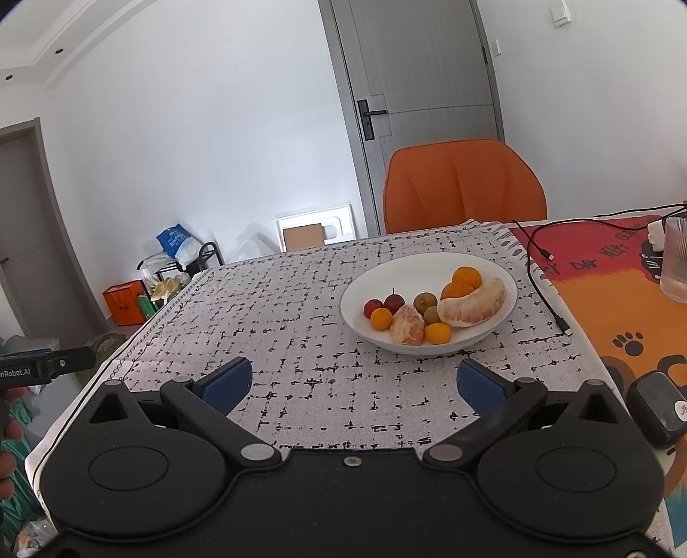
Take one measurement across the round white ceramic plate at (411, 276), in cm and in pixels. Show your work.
Real size ≈ 19.7 cm
Edge pixels: (340, 308), (516, 300)
Size in pixels = √((516 - 340)² + (308 - 300)²) = 176 px
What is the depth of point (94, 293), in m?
2.167
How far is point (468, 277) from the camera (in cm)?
37.3
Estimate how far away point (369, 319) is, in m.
0.378
